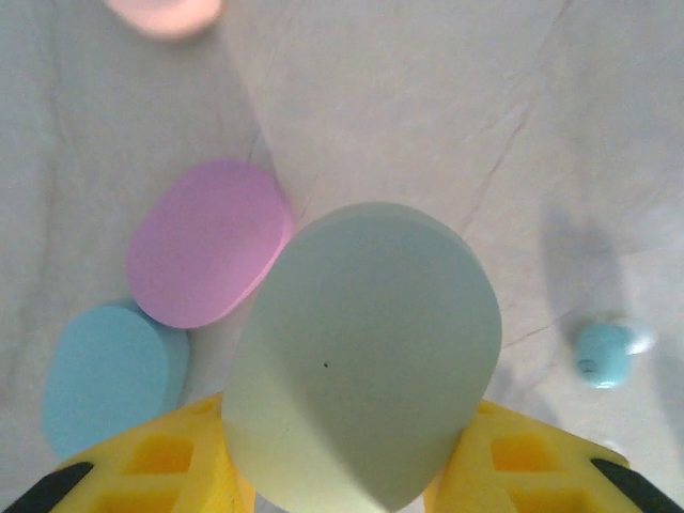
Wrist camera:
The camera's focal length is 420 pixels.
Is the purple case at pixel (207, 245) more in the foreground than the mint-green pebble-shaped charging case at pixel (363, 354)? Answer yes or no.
no
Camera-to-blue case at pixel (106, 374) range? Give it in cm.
13.7 cm
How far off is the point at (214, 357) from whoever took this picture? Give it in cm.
15.9 cm
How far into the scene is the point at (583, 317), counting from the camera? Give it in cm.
14.7 cm
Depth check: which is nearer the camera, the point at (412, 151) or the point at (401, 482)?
the point at (401, 482)
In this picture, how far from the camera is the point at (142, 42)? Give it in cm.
15.4 cm
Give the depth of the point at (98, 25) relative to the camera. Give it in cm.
15.5 cm
